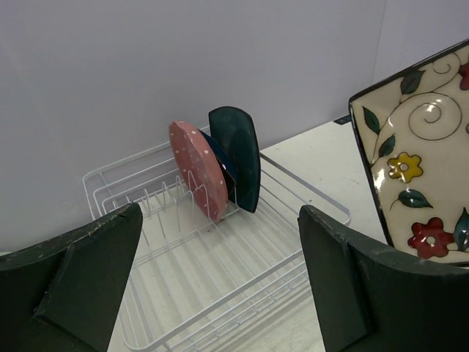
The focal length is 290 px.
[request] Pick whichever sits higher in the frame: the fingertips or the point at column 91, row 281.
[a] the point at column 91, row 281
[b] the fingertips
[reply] [b]
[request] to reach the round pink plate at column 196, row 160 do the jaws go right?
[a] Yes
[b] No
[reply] [b]
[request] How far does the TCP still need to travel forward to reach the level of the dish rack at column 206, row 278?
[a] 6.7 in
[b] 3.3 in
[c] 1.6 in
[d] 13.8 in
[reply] [b]
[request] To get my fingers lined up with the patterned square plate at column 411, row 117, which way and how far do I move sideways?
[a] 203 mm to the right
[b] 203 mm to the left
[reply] [a]
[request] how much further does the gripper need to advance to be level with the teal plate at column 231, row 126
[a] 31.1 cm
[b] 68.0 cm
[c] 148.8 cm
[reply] [a]
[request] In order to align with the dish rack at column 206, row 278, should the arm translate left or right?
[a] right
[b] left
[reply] [b]
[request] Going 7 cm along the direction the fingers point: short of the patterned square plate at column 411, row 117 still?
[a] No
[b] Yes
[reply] [b]
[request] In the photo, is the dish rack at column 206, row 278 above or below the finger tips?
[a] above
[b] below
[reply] [b]
